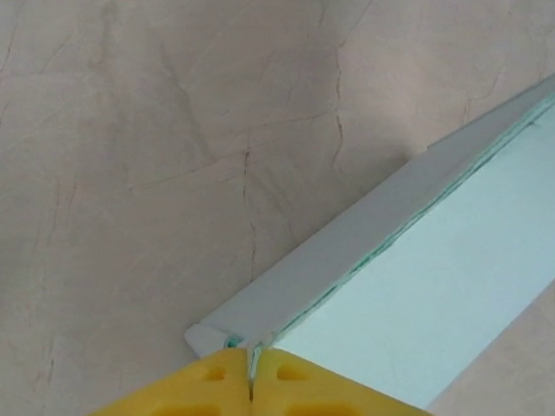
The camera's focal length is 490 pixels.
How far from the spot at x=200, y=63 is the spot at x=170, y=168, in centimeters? 5.7 cm
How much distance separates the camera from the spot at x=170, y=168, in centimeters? 22.2 cm
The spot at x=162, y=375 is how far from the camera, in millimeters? 200 mm
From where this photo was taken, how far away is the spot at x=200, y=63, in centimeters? 23.9 cm
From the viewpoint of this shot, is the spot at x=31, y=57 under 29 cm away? yes
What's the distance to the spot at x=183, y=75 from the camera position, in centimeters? 23.5 cm
